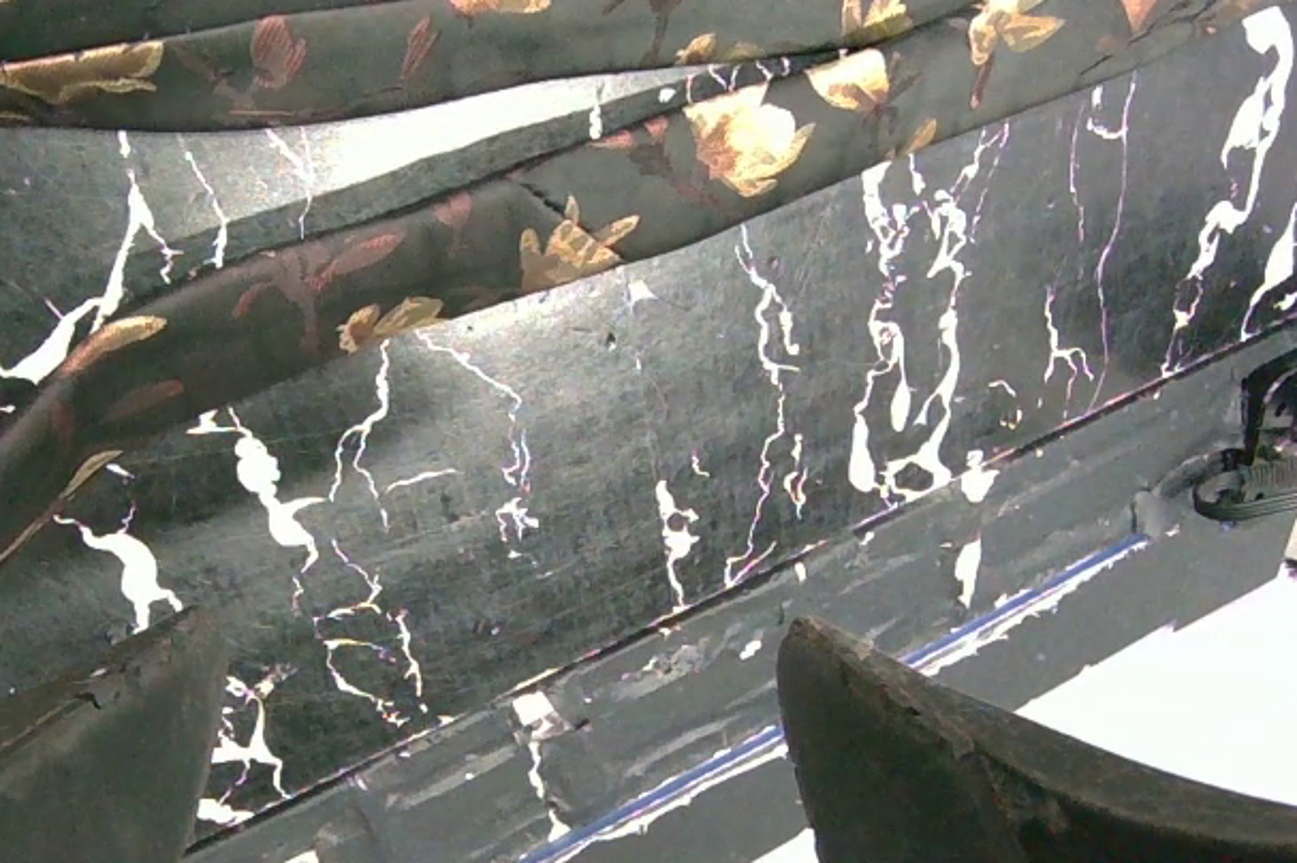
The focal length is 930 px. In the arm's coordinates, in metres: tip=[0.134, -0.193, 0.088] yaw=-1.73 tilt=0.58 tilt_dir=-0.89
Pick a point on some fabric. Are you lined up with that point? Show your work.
Fabric: pixel (904, 73)
Going straight down, the gripper lands at: (369, 466)
Offset right in the image ≈ 0.123 m
Offset up in the image ≈ 0.083 m
Image right, in the arm's axes = (cos(yaw), sin(yaw)) = (cos(-1.73), sin(-1.73)) = (-0.159, -0.987)
Image up, in the arm's axes = (-sin(yaw), cos(yaw)) = (0.987, -0.159)
Move = offset right × image right + offset up × image up = 0.123 × (-0.159, -0.987) + 0.083 × (0.987, -0.159) = (0.062, -0.135) m
Goal = tip + move = (0.134, -0.193) + (0.062, -0.135) = (0.196, -0.328) m
Distance to move = √(0.062² + (-0.135)²) = 0.149 m
Lined up (within 0.02 m)? 0.149 ≥ 0.02, so no
